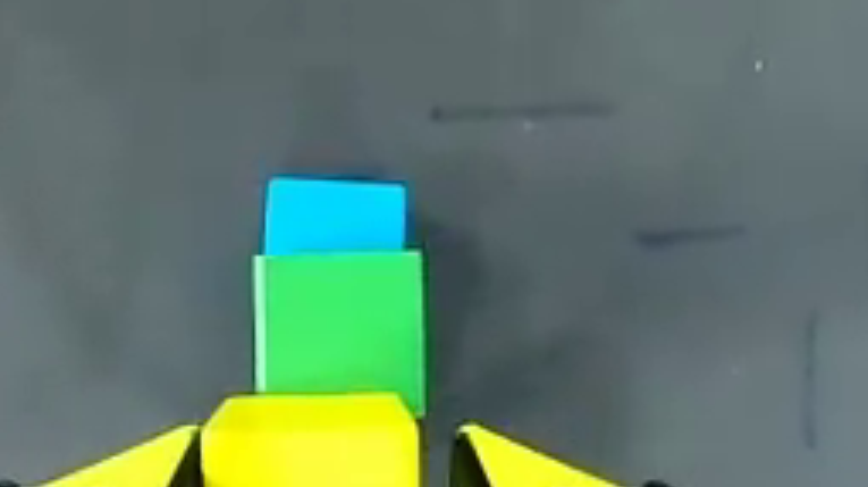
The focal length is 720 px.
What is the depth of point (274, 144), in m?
0.184
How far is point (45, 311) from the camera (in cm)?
17.7
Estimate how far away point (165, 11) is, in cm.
18.7
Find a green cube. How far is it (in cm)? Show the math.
Pixel: (338, 311)
Edge pixels: (256, 333), (423, 333)
Apparent size = 423 - 256 = 167 px
Physical size ~ 2.9 cm
Depth = focal length * physical size / apparent size = 720 * 2.9 / 167 = 12.5 cm
